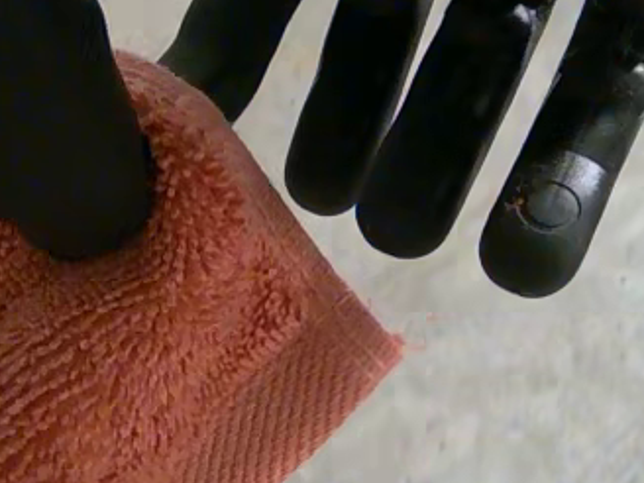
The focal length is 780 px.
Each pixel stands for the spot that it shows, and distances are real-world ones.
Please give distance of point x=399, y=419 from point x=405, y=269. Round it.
approx 0.15 m

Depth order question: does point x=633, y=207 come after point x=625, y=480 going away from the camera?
yes

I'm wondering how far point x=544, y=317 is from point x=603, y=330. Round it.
roughly 0.06 m

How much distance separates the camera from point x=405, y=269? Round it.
It's roughly 0.80 m from the lens.

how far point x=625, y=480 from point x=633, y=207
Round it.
approx 0.28 m

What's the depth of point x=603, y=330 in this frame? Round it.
About 0.76 m from the camera.

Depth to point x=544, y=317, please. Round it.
That's 0.77 m.

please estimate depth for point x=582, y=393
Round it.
About 0.73 m from the camera.

